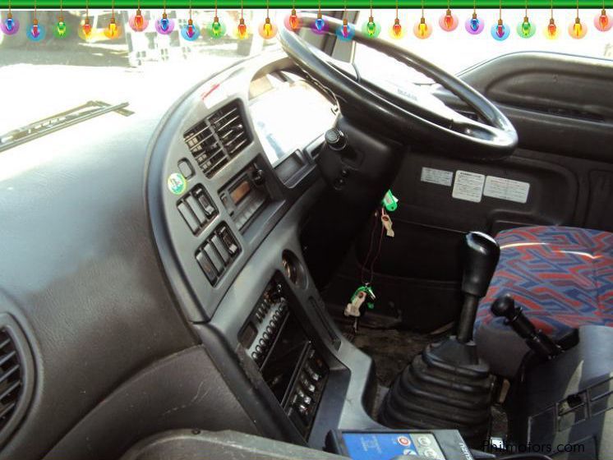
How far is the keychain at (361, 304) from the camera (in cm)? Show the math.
Edges: (368, 282), (355, 332)
Real size ~ 14.1 cm
Apparent size = sqrt((368 - 355)**2 + (332 - 282)**2) = 52 px
Focal length ~ 670 px
Depth = focal length * real size / apparent size = 670 * 14.1 / 52 = 181.7 cm
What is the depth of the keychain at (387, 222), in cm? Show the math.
Edges: (382, 208), (391, 237)
Real size ~ 8.3 cm
Apparent size = sqrt((391 - 382)**2 + (237 - 208)**2) = 30 px
Depth = focal length * real size / apparent size = 670 * 8.3 / 30 = 185.4 cm
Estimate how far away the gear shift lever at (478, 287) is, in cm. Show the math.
Edges: (479, 231), (469, 342)
Real size ~ 21.7 cm
Apparent size = sqrt((479 - 469)**2 + (342 - 231)**2) = 111 px
Depth = focal length * real size / apparent size = 670 * 21.7 / 111 = 131.0 cm
